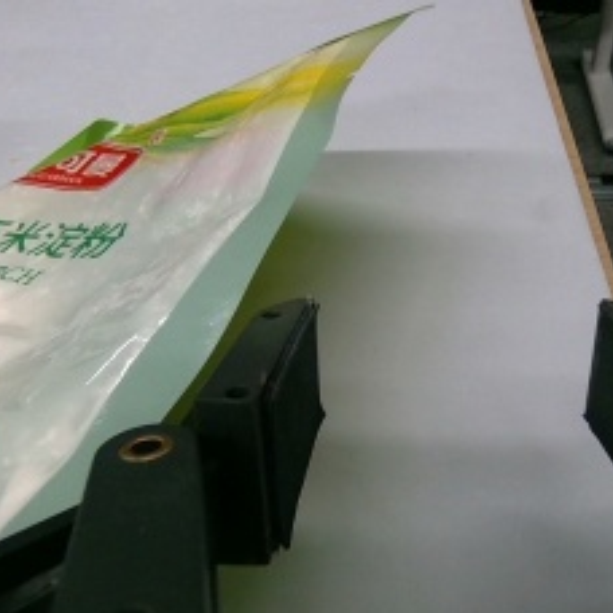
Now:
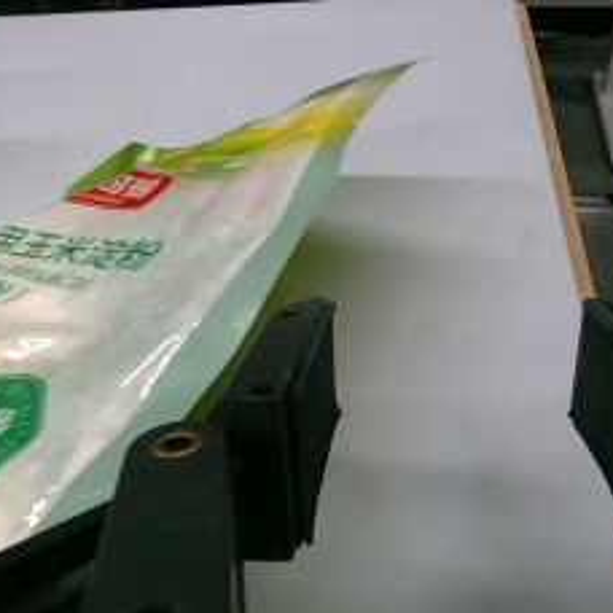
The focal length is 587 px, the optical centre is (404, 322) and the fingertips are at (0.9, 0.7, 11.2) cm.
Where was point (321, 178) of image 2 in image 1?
[310, 143]
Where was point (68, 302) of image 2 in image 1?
[13, 299]
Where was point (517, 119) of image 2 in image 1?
[523, 86]
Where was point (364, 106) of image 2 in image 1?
[359, 57]
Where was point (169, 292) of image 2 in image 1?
[133, 282]
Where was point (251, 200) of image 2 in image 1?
[229, 171]
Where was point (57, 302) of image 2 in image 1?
[0, 299]
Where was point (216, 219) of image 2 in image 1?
[189, 195]
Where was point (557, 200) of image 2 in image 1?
[572, 173]
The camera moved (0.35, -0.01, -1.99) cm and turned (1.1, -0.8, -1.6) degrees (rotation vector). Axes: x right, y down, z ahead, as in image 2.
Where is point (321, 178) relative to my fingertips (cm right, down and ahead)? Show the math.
Match in image 1: (310, 143)
Lens distortion: small
Corrected for the turn = (310, 143) rotated by (-1.1, 0.8, 1.6) degrees = (324, 153)
Disparity in y = 153 − 178 = -25 px
Pixels from centre = 153 − 322 = -169 px
Depth = (focal length × move down − pixels from centre × move ahead) ÷ disparity = (587 × (-0.01) − (-169) × (-1.99)) ÷ (-25) = (-5.87 − 336.31) ÷ (-25) = -342.18 ÷ (-25) = 13.7 cm
Right of the camera = (x − centre x) × depth ÷ focal length = (321 − 404) × 13.7 ÷ 587 = -1.9 cm
Down from the camera = (y − centre y) × depth ÷ focal length = (178 − 322) × 13.7 ÷ 587 = -3.4 cm
From the fingertips = (right, down, depth) − fingertips = (-1.9, -3.4, 13.7) − (0.9, 0.7, 11.2) = (-2.8, -4.1, 2.5) cm
Between the fingers? no
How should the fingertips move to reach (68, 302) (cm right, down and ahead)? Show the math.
Match in image 1: (13, 299)
Lens distortion: small
Corrected for the turn = (13, 299) rotated by (-1.1, 0.8, 1.6) degrees = (26, 300)
Disparity in x = 26 − 68 = -42 px
Pixels from centre = 26 − 404 = -378 px
Depth = (focal length × move right − pixels from centre × move ahead) ÷ disparity = (587 × 0.35 − (-378) × (-1.99)) ÷ (-42) = (205.45 − 752.22) ÷ (-42) = -546.77 ÷ (-42) = 13.0 cm
Right of the camera = (x − centre x) × depth ÷ focal length = (68 − 404) × 13.0 ÷ 587 = -7.4 cm
Down from the camera = (y − centre y) × depth ÷ focal length = (302 − 322) × 13.0 ÷ 587 = -0.4 cm
From the fingertips = (right, down, depth) − fingertips = (-7.4, -0.4, 13.0) − (0.9, 0.7, 11.2) = (-8.3, -1.1, 1.8) cm
Between the fingers? no
